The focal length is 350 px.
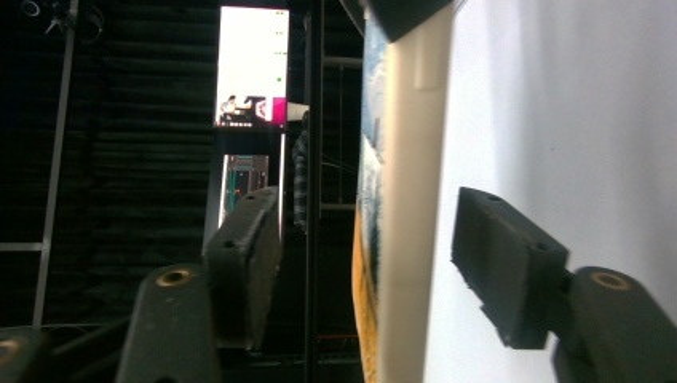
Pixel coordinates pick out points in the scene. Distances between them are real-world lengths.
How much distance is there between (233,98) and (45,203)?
4.226ft

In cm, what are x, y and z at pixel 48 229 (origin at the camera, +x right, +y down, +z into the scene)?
(-162.8, 20.9, 192.9)

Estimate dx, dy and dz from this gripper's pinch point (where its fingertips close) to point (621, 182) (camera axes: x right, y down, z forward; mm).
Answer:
(111, -11, 32)

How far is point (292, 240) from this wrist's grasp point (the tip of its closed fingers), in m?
1.533

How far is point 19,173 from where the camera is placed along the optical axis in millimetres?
2001

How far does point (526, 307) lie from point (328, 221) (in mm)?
1686

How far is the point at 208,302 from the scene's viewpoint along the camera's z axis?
0.209 feet

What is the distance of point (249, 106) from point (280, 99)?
16.0 cm

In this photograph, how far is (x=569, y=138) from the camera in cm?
17.4

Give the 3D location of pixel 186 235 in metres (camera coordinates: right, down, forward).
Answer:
(-0.881, 0.252, 1.995)

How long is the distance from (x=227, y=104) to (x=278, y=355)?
130.1cm

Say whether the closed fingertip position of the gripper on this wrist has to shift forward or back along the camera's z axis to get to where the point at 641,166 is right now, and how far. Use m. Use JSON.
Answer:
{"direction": "forward", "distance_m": 0.024}

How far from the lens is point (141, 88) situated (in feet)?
6.904

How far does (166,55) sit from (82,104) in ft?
1.916

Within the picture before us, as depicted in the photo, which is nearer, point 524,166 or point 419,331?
point 419,331

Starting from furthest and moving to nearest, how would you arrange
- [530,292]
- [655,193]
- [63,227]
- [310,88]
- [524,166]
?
[63,227], [310,88], [524,166], [655,193], [530,292]

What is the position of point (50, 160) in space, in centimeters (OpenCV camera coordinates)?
(-169.5, -18.5, 201.9)

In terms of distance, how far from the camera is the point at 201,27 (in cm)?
217.1

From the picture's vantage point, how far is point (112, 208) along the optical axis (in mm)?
2005

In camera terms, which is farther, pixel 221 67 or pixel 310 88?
pixel 221 67

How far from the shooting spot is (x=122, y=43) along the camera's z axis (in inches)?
84.09

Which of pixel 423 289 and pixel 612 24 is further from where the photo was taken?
pixel 612 24

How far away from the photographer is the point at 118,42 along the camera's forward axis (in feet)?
7.012

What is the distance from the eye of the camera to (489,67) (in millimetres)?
246

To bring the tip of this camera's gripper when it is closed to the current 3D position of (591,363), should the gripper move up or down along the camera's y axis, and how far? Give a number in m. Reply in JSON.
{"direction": "down", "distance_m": 0.021}

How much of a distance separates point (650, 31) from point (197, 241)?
6.917 feet

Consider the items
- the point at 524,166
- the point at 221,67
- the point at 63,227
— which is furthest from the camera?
the point at 63,227
